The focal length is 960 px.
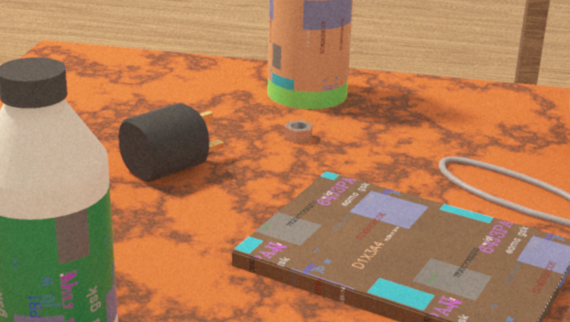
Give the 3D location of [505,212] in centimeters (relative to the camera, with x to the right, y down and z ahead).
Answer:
(14.6, 3.4, 63.5)

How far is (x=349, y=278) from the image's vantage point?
21.29 inches

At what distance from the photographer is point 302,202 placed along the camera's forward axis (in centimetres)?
61.8

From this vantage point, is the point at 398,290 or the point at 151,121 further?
the point at 151,121

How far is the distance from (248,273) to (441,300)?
0.113 meters

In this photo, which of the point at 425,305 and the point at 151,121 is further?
the point at 151,121

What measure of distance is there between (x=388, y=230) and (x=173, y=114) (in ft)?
0.564

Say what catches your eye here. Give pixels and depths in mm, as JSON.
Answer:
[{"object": "book", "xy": [414, 262], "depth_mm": 558}, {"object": "plug", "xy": [166, 141], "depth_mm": 642}, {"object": "nut", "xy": [298, 132], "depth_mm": 717}]

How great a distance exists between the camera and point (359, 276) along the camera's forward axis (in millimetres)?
543

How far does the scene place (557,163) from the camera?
70.3cm

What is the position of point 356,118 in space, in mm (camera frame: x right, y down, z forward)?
(56, -34, 766)

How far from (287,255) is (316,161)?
14.7 cm

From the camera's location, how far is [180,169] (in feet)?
2.175

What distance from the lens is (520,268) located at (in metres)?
0.554

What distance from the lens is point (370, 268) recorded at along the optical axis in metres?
0.550

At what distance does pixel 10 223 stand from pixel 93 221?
0.037m

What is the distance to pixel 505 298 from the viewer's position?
0.526 meters
